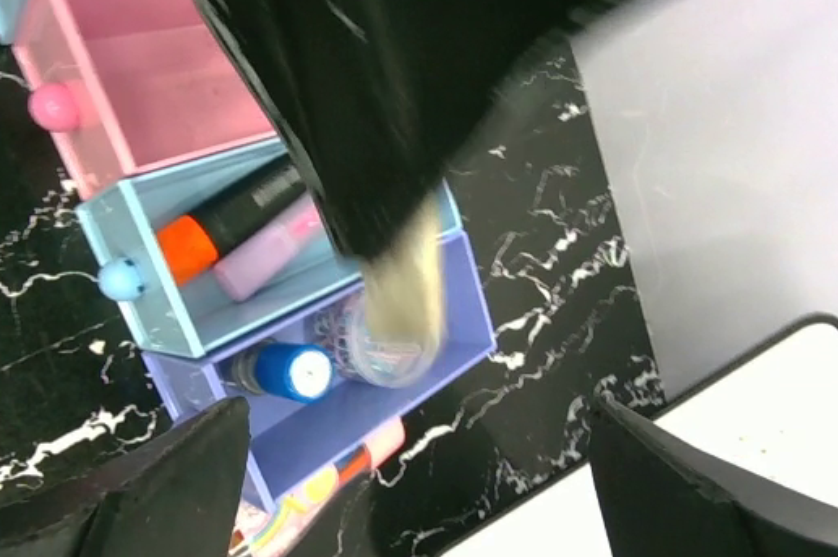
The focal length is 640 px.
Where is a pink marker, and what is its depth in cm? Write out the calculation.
Position in the image: (252, 264)
Opposite edges: (258, 232), (283, 266)
Size in pixels = √((283 − 258)² + (266 − 232)²) = 42 px
Physical size ≈ 2.2 cm
Depth = focal length × physical size / size in pixels = 640 × 2.2 / 42 = 33.5 cm
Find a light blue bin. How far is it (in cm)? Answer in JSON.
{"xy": [187, 321], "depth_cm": 25.4}
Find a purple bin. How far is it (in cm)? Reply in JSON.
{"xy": [295, 437], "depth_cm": 33.4}
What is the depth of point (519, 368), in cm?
49.9
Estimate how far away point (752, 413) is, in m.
0.387
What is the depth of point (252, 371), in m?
0.314
